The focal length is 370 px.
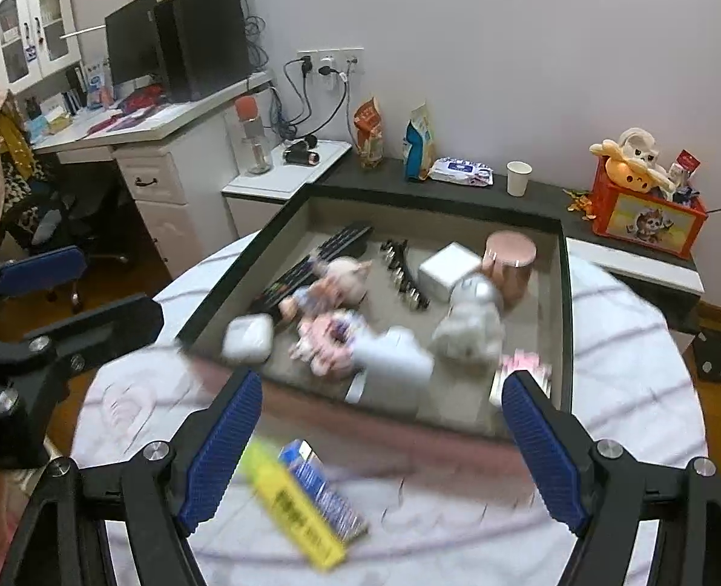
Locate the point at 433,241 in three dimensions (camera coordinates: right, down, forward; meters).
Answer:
(0.076, -0.054, 0.387)

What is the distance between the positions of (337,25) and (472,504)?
125.8cm

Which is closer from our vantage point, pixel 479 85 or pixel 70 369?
pixel 70 369

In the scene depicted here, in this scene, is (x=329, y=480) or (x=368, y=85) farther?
(x=368, y=85)

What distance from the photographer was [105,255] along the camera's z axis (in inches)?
61.34

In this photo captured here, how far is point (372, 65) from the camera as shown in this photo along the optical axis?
1034mm

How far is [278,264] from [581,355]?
305 mm

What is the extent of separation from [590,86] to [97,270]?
225.8 centimetres

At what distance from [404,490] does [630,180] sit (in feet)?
2.93

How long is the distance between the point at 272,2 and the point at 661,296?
4.964 ft

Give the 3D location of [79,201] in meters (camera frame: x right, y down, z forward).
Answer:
(-1.345, -0.416, 1.370)

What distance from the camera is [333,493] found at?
0.22m

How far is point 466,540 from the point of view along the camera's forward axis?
0.19 metres

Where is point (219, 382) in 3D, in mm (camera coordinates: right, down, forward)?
(-110, 70, 272)

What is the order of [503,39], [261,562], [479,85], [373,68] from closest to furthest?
[261,562] → [503,39] → [479,85] → [373,68]

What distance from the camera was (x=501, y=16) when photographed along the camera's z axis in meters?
0.77

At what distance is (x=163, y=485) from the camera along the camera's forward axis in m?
0.07

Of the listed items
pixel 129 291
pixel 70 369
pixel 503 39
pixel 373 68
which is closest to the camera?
pixel 70 369

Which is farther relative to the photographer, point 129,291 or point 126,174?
point 129,291

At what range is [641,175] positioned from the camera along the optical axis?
0.68 metres

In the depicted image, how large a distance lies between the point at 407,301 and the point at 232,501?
22.3 cm

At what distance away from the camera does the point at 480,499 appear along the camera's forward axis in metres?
0.21

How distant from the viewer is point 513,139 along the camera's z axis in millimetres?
1020
